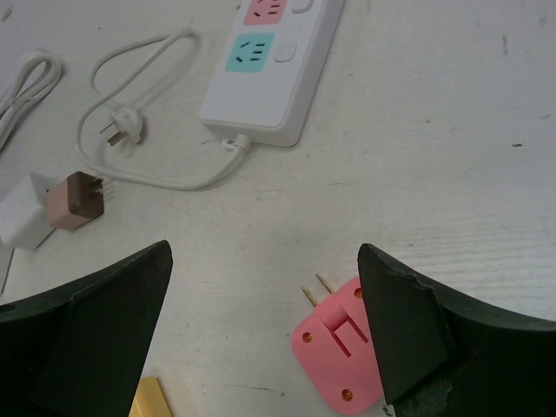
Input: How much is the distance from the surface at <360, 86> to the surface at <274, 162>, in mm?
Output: 83 mm
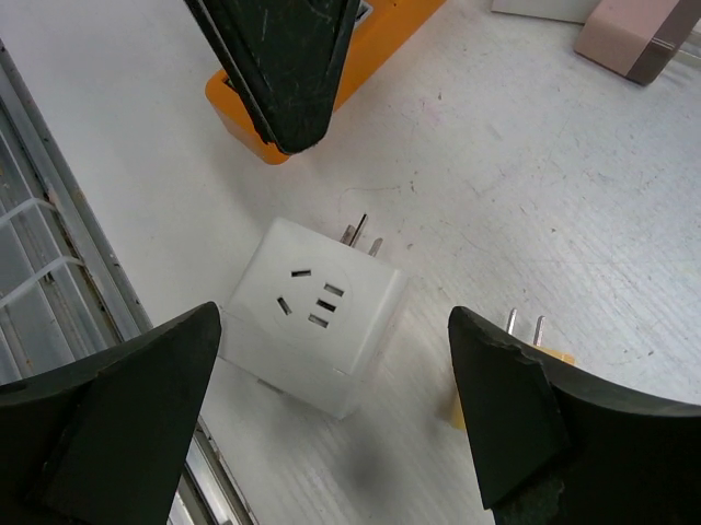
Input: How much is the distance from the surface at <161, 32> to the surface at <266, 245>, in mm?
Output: 206 mm
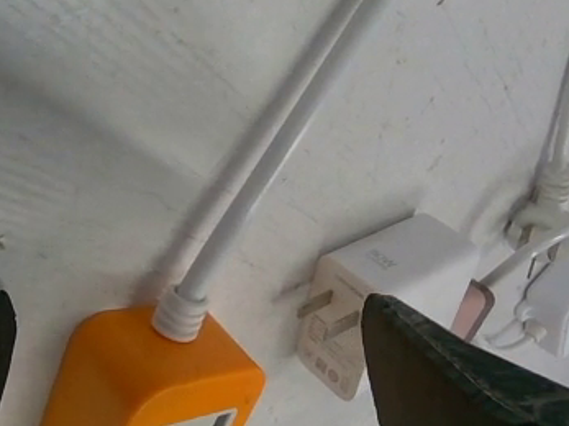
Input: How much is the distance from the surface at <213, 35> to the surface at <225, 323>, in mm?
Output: 102 mm
